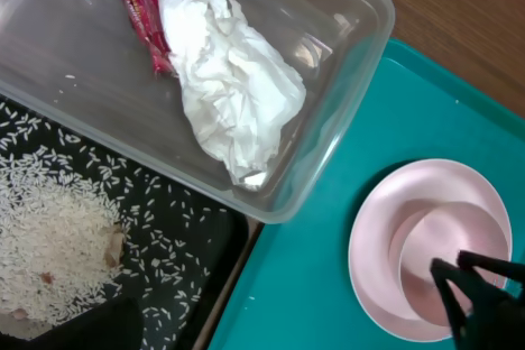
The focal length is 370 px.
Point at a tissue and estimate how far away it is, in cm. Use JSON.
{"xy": [242, 88], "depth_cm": 30.1}
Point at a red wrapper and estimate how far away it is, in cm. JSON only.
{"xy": [143, 6], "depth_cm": 27.2}
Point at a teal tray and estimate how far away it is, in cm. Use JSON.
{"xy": [297, 337], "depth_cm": 35.9}
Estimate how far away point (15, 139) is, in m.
0.29
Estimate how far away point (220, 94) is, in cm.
29.3
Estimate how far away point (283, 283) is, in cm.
35.3
